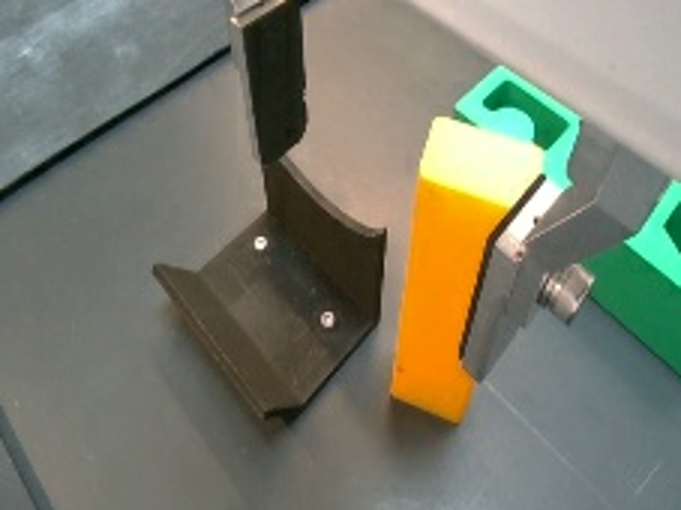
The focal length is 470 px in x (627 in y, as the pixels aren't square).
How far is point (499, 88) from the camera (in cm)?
38.7
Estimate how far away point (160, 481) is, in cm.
29.2
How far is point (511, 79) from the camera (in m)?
0.388
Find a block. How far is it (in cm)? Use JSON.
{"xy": [469, 178], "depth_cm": 19.3}
